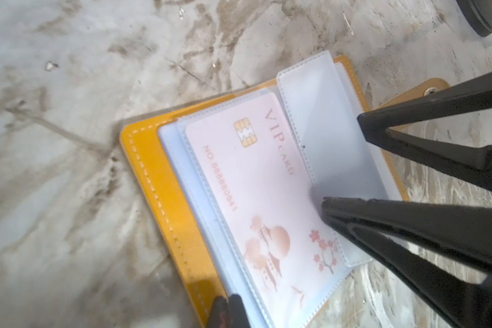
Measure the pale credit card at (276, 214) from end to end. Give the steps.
Actual size ≈ 8.6 cm
Edges: (227, 106), (314, 298)
Size in pixels = sqrt((314 - 227)^2 + (298 - 106)^2) = 211 px
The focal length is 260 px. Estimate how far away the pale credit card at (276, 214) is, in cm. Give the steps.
Depth = focal length * actual size / size in pixels = 260 * 8.6 / 211 = 10.6 cm
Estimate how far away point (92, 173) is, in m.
0.091
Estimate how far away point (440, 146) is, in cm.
14.0
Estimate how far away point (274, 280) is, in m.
0.105
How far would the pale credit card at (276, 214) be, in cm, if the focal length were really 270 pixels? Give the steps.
Depth = focal length * actual size / size in pixels = 270 * 8.6 / 211 = 11.0 cm
